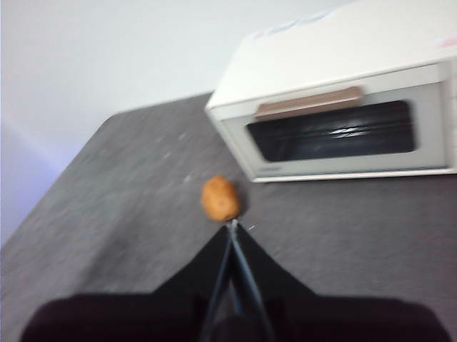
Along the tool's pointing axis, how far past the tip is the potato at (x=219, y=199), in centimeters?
37.7 cm more.
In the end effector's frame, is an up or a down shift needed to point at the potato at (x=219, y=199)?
It's down in the gripper's frame.
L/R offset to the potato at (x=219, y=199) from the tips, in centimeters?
2.4 cm to the left, roughly.
